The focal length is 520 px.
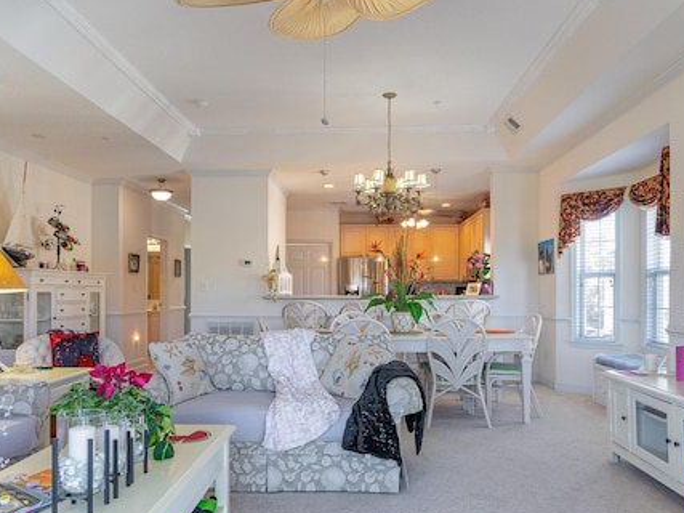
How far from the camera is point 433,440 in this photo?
3912mm

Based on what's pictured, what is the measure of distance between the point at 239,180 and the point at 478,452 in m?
4.48

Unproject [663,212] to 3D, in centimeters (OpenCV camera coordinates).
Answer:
(262, -35, 421)

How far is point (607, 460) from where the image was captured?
134 inches

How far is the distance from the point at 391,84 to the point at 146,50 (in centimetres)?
205

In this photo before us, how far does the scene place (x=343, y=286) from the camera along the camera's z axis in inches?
375

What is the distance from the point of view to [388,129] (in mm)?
5903

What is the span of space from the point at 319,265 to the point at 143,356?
3.47 meters

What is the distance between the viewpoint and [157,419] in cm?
190

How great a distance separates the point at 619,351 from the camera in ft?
17.9

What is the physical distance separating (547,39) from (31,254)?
4801mm

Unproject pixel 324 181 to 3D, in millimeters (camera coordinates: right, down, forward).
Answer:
(-250, -1048, 7395)

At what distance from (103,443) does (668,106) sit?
13.4 feet

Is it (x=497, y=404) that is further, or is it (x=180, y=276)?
(x=180, y=276)

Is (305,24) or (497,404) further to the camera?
(497,404)

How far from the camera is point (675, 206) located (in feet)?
11.9

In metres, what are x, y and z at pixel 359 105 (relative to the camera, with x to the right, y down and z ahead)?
(0.18, -1.49, 5.19)

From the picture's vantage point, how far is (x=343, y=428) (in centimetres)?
297

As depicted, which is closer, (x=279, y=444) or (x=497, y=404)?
(x=279, y=444)

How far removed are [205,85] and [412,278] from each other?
2552 mm

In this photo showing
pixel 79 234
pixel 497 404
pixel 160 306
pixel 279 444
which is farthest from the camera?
pixel 160 306

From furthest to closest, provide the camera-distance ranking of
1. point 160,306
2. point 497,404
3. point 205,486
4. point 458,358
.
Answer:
point 160,306 > point 497,404 > point 458,358 > point 205,486

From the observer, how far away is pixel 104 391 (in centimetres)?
175
